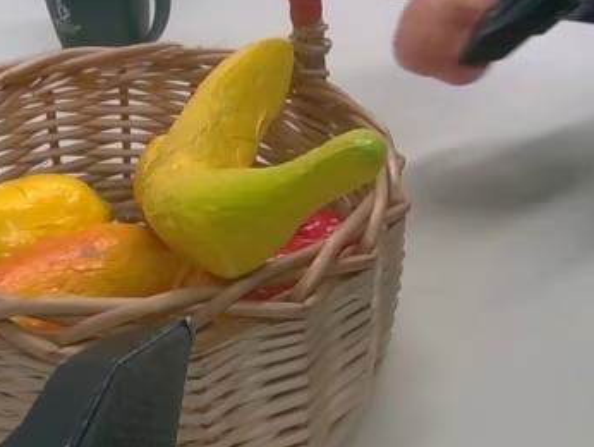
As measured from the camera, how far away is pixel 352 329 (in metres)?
0.20

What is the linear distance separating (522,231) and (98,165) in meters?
0.23

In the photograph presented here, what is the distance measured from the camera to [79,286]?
0.22m

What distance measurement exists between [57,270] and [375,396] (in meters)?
0.13

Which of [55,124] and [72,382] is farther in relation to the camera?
[55,124]

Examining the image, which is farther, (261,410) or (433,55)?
(433,55)

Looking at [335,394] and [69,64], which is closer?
[335,394]

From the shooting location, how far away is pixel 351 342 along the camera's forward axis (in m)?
0.21

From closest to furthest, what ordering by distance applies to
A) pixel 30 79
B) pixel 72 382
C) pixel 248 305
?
pixel 72 382 → pixel 248 305 → pixel 30 79

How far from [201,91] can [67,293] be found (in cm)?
7.8

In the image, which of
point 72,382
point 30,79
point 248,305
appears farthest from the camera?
point 30,79

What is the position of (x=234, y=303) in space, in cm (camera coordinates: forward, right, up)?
(17.8, -1.6, -2.1)

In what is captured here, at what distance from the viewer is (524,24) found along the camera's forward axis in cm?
35.1

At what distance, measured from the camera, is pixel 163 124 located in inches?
13.22

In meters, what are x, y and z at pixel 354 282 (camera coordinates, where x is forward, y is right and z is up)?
(0.195, 0.017, -0.017)

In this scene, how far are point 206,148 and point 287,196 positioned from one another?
0.137 feet

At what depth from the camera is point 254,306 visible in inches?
7.03

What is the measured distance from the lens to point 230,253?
0.18 m

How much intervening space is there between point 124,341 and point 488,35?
31.3cm

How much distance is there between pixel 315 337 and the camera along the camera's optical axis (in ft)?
0.63

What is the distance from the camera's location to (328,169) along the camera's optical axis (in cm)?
17.7

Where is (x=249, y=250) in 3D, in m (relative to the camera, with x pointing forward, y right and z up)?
(0.177, -0.012, -0.007)

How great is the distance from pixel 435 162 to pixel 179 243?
28.3 cm
